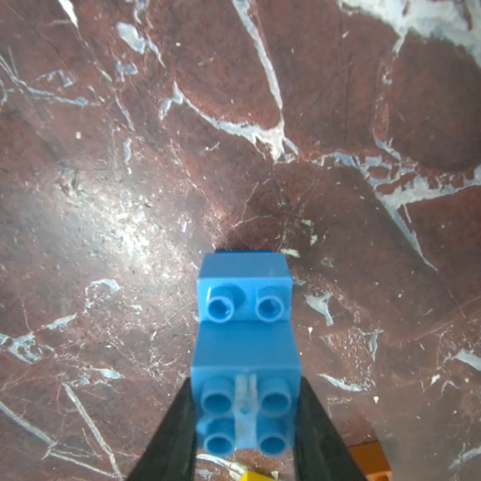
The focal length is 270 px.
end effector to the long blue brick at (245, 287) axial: 0.4 inches
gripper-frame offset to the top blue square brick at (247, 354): right by 0.0 inches, up by 0.9 inches, back by 0.2 inches
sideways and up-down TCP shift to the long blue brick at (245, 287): left by 0.0 inches, up by 1.3 inches
